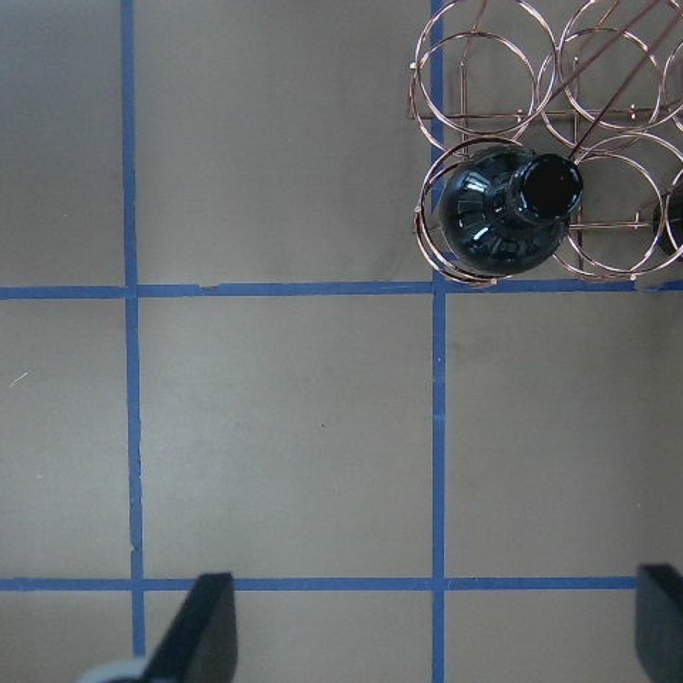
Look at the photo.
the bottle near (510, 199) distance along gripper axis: 13.2 centimetres
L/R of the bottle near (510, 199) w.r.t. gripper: Right
